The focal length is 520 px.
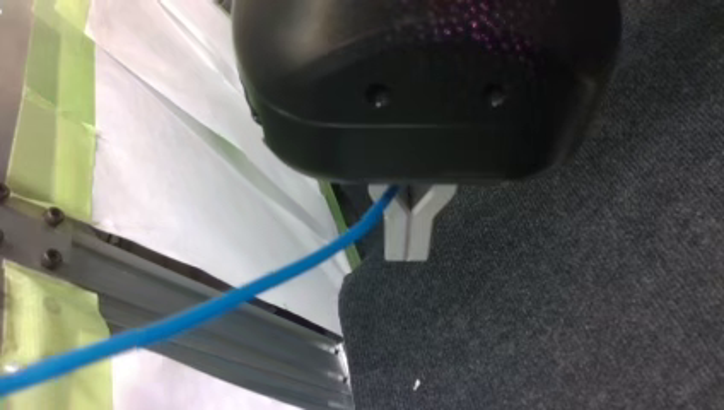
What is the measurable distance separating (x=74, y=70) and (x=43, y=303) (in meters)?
0.218

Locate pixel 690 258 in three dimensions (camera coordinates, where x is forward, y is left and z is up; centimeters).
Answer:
(41.1, -25.5, -3.0)

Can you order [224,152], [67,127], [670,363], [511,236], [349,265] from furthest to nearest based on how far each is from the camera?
[349,265], [224,152], [511,236], [670,363], [67,127]

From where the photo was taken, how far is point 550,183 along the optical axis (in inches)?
19.81

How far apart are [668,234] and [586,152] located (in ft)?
0.366

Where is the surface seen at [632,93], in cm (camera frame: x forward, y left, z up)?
(50.1, -25.4, 12.3)

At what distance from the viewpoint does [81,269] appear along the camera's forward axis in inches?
11.55

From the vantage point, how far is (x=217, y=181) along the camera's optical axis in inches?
19.46

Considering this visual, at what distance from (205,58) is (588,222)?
53.5cm

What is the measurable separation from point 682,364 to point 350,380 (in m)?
0.274

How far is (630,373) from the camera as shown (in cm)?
40.2

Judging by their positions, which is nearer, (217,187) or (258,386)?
(258,386)

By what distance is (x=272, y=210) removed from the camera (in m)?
0.569

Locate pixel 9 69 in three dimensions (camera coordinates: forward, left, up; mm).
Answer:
(327, 226, 96)

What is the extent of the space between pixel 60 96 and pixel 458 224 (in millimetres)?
371

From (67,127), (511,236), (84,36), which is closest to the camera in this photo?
(67,127)

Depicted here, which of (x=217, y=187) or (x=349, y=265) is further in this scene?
(x=349, y=265)

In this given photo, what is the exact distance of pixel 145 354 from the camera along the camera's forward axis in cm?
27.5

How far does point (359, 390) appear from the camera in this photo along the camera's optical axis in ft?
1.582

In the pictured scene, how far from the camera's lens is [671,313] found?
0.403 metres

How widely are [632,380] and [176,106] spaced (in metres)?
0.469

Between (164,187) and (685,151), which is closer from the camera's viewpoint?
(164,187)

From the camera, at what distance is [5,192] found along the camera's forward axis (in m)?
0.267
